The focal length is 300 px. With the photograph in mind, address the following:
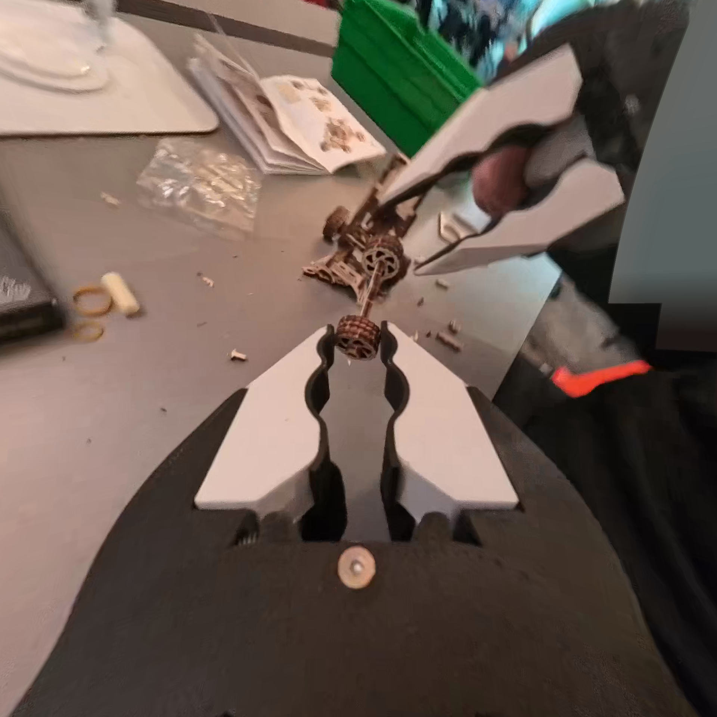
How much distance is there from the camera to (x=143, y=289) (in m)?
0.199

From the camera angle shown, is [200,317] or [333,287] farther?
[333,287]

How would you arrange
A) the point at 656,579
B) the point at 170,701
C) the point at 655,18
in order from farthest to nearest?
the point at 656,579 → the point at 655,18 → the point at 170,701

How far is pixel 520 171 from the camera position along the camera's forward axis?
180 millimetres

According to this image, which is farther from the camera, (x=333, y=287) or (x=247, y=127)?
(x=247, y=127)

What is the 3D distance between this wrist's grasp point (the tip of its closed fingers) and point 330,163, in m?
0.305

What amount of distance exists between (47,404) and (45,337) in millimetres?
39

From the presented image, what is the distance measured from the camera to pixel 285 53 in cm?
46.5

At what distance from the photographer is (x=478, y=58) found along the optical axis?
3416mm

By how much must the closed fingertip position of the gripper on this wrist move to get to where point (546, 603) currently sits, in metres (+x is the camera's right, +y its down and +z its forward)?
(0.028, 0.052, -0.107)

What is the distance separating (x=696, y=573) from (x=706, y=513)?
3.4cm

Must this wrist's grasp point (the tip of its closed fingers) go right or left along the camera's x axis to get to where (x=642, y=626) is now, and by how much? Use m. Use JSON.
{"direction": "right", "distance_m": 0.043}

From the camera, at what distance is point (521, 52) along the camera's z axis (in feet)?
0.433

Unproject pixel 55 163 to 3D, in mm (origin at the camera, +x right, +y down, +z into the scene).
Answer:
(-213, -137, 211)

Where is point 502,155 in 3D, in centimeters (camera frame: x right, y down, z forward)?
(8.8, -12.4, 18.3)

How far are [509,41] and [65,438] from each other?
527.7 cm

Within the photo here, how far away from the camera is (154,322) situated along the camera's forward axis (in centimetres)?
19.2

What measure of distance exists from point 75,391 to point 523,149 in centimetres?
28.1

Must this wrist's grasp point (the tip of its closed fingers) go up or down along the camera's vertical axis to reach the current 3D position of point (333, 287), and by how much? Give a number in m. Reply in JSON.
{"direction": "up", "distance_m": 0.050}

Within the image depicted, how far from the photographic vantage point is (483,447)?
0.074 meters

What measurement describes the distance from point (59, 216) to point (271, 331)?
151mm

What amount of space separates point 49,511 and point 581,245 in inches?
10.77

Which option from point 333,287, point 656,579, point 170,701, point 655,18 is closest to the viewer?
point 170,701

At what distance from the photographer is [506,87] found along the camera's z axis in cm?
13.4

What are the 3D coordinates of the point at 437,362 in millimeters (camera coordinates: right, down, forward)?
(28, 1, 105)

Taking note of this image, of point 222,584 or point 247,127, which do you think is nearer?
point 222,584

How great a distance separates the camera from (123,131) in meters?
0.248
